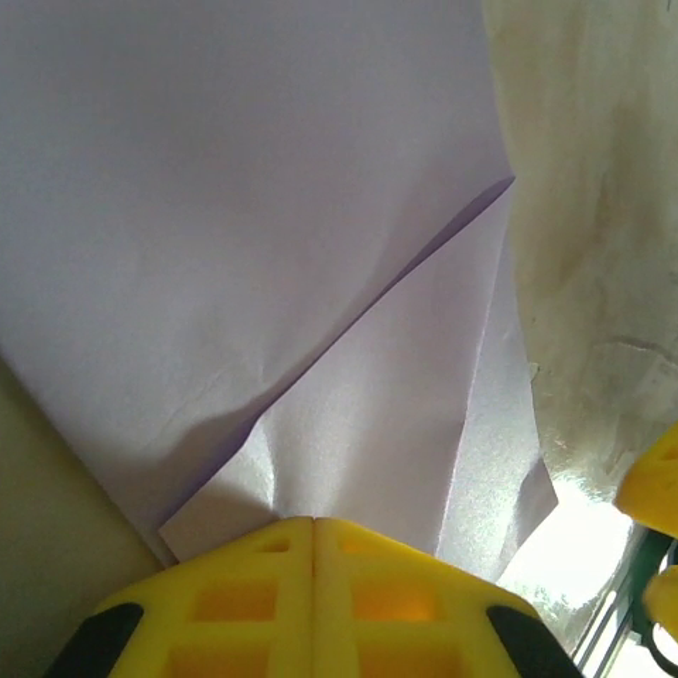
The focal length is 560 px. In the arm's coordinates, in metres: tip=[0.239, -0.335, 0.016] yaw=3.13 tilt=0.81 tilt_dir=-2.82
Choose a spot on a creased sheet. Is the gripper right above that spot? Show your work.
Creased sheet: at (404, 437)
Spot straight below the gripper: (303, 540)
Error right in the picture ≈ 0.027 m
Error up in the picture ≈ 0.012 m
Picture right, in the arm's axes = (cos(yaw), sin(yaw)) = (cos(3.13), sin(3.13)) = (-1.000, 0.012)
Picture up, in the arm's axes = (-sin(yaw), cos(yaw)) = (-0.012, -1.000)
Move = error right × picture right + error up × picture up = 0.027 × (-1.000, 0.012) + 0.012 × (-0.012, -1.000) = (-0.027, -0.012) m
New position = tip + move = (0.239, -0.335) + (-0.027, -0.012) = (0.212, -0.347) m
Distance to move = √((-0.027)² + (-0.012)²) = 0.030 m
Lined up (within 0.02 m)? 0.030 ≥ 0.02, so no
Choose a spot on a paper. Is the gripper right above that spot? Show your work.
Paper: at (163, 197)
Spot straight below the gripper: (303, 540)
Error right in the picture ≈ -0.025 m
Error up in the picture ≈ 0.057 m
Picture right, in the arm's axes = (cos(yaw), sin(yaw)) = (cos(3.13), sin(3.13)) = (-1.000, 0.012)
Picture up, in the arm's axes = (-sin(yaw), cos(yaw)) = (-0.012, -1.000)
Move = error right × picture right + error up × picture up = -0.025 × (-1.000, 0.012) + 0.057 × (-0.012, -1.000) = (0.024, -0.057) m
New position = tip + move = (0.239, -0.335) + (0.024, -0.057) = (0.263, -0.392) m
Distance to move = √(0.024² + (-0.057)²) = 0.062 m
Lined up (within 0.02 m)? 0.062 ≥ 0.02, so no
